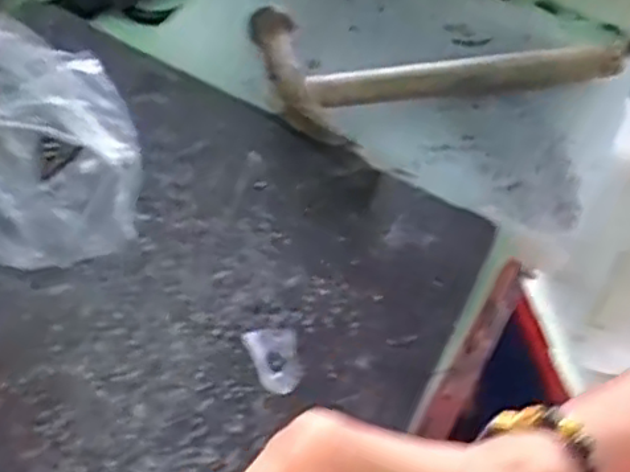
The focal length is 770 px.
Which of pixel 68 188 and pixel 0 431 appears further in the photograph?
pixel 68 188

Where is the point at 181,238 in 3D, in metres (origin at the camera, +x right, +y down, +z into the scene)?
(-0.073, 0.002, 0.422)

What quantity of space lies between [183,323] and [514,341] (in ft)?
1.33

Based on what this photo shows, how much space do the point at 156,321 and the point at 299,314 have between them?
0.07 meters

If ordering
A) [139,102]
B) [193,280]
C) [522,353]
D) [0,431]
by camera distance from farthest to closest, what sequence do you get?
[522,353] > [139,102] > [193,280] > [0,431]

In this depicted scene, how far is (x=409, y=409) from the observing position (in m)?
0.38

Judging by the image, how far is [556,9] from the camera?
0.64 metres

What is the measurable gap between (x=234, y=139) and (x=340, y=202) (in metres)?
0.07

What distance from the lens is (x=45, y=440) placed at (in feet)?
1.14

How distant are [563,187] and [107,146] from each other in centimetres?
28.1

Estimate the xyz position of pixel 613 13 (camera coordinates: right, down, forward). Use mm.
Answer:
(240, -178, 636)

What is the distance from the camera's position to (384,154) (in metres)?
0.47

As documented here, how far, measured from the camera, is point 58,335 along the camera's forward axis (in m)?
0.38

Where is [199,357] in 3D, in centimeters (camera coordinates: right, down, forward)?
(-5.8, 6.1, 38.0)

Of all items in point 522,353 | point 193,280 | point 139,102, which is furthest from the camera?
point 522,353

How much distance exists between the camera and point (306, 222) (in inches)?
17.27

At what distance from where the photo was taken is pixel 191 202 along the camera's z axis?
0.43 meters

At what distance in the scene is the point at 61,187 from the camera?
0.43 m

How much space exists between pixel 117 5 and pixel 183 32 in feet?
0.18

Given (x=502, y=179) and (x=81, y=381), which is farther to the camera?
(x=502, y=179)

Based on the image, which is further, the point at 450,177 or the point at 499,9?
the point at 499,9

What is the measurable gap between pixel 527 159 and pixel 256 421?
0.25 m

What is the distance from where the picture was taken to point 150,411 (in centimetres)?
36.0
